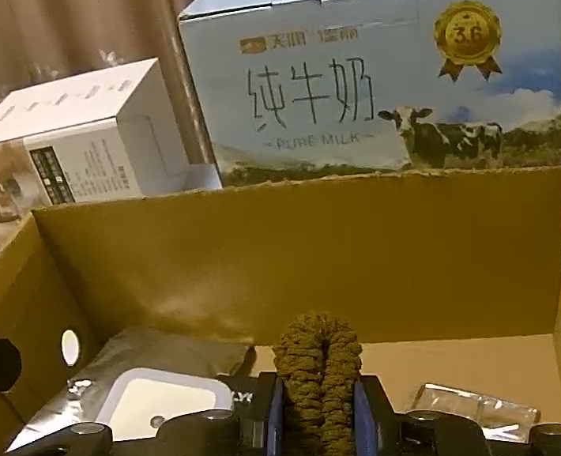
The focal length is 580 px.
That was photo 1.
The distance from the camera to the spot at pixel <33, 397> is 0.338 m.
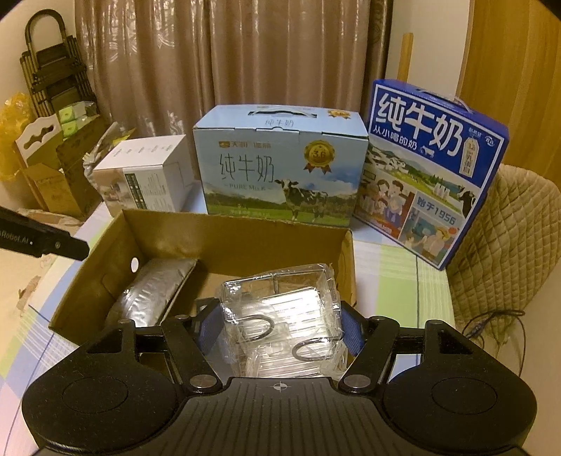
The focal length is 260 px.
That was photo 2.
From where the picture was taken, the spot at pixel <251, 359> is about 0.128 m away.
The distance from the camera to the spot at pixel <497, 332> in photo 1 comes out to 0.359 m.
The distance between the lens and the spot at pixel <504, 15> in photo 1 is 0.356 m.
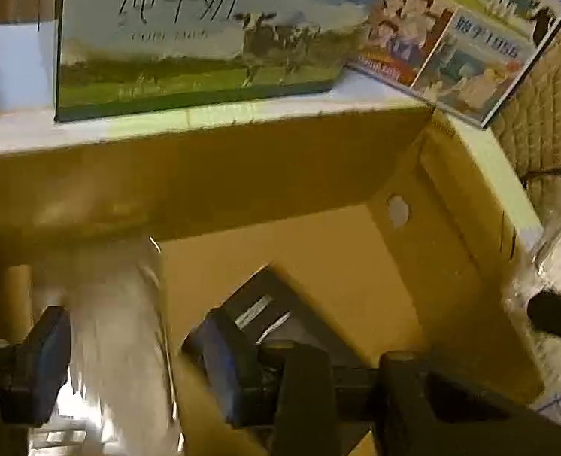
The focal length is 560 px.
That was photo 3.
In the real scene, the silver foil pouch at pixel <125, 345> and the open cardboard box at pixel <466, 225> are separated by 0.244 m, point to point.
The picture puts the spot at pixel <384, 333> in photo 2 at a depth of 0.082 m.
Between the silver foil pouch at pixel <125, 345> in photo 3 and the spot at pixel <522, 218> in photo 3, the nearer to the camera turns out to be the silver foil pouch at pixel <125, 345> in photo 3.
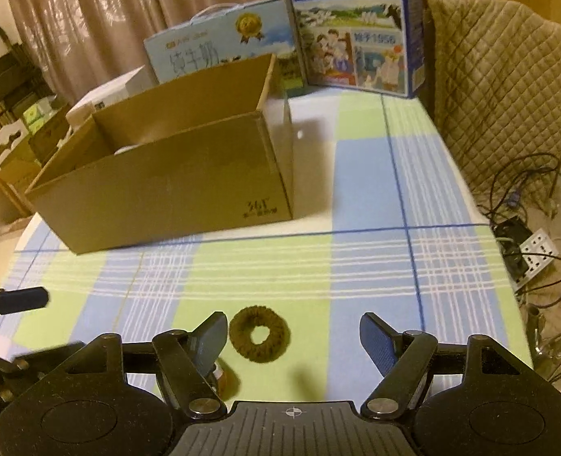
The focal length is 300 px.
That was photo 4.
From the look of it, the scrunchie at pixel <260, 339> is 0.237 m from the camera.
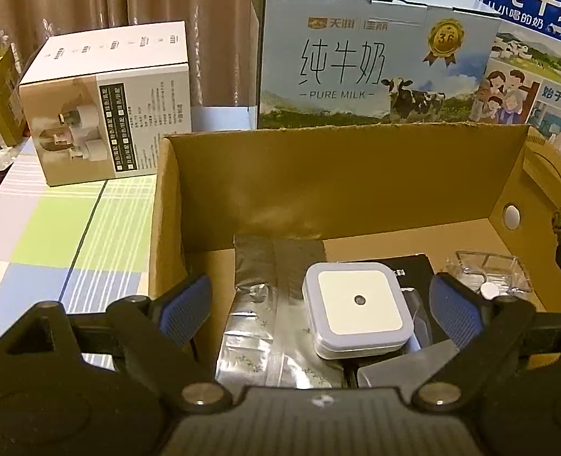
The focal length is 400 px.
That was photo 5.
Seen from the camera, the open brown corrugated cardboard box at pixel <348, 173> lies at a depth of 0.327 m.
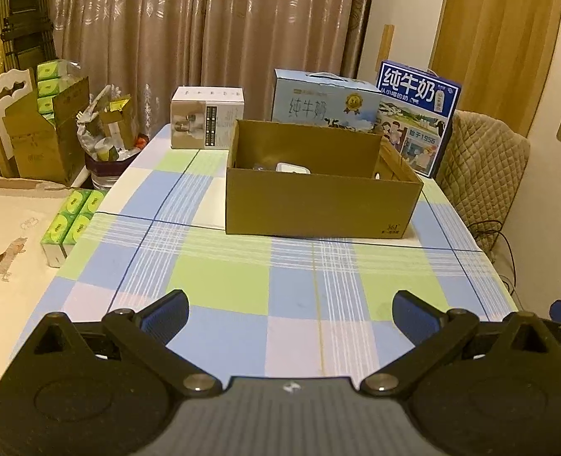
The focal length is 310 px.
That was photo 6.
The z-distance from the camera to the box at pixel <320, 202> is 0.501 m.
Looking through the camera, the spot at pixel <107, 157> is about 1.088 m away.
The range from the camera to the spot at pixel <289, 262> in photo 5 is 0.308 m.
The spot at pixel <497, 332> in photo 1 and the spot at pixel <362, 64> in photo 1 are 0.201 m apart.
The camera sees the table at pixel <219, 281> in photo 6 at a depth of 0.446 m.
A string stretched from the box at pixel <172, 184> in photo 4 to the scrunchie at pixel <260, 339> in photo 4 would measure 0.169 m.
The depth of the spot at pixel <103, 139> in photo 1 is 0.465 m.
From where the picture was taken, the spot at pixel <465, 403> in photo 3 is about 0.086 m away.
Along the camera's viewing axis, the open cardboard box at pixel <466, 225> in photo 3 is 0.388 m out.
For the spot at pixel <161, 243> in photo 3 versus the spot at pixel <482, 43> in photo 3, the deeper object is the spot at pixel <482, 43> in photo 3.
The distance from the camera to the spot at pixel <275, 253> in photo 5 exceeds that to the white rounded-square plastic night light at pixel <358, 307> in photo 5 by 0.064 m.
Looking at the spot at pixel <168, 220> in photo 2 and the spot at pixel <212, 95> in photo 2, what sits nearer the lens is the spot at pixel <168, 220> in photo 2.
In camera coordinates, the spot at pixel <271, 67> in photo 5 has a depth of 0.375 m.
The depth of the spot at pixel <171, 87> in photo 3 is 0.447 m.
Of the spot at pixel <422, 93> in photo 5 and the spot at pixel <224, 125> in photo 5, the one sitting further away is the spot at pixel <224, 125> in photo 5.
